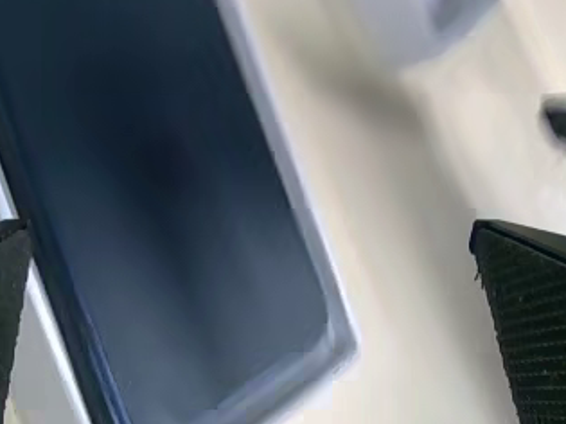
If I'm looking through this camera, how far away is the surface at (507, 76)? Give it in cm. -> 40.9 cm.
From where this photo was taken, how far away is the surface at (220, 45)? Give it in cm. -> 19.4 cm.
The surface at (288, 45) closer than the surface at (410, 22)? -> Yes.
